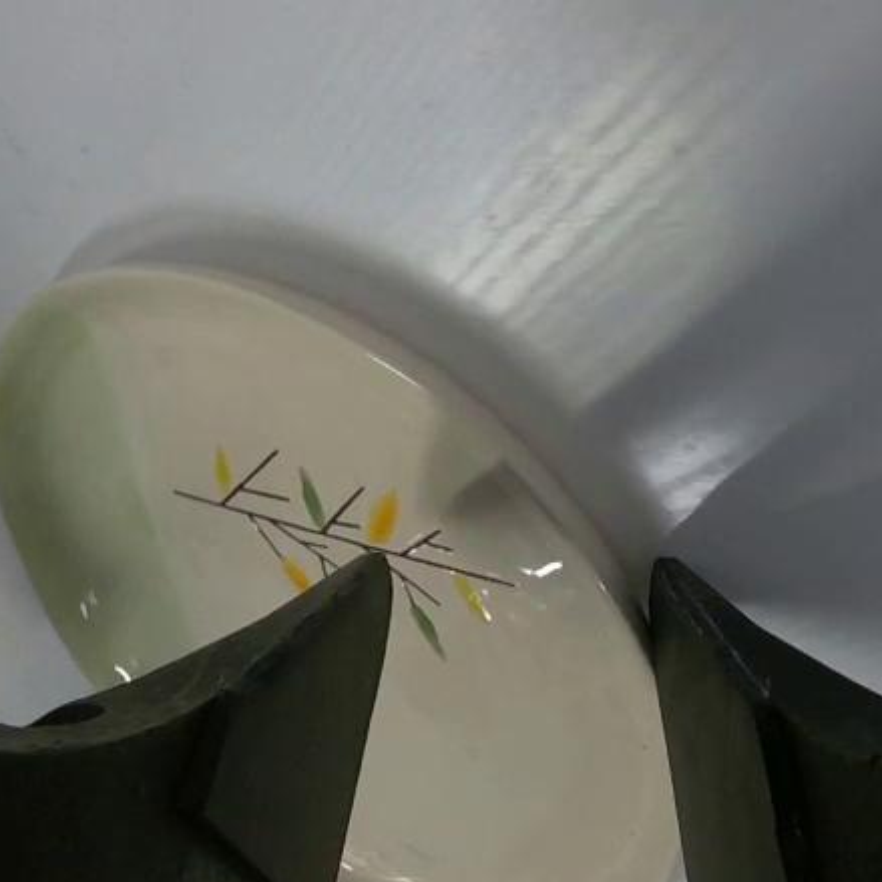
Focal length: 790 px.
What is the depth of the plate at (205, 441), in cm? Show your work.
Real size ≈ 20.0 cm
Edge pixels: (22, 318), (670, 876)
Size in the image = sqrt((670 - 22)^2 + (876 - 318)^2) = 855 px
Depth = focal length * real size / size in the image = 790 * 20.0 / 855 = 18.5 cm
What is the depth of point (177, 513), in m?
0.20
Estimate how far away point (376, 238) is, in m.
0.14
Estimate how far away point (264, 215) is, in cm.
14.9
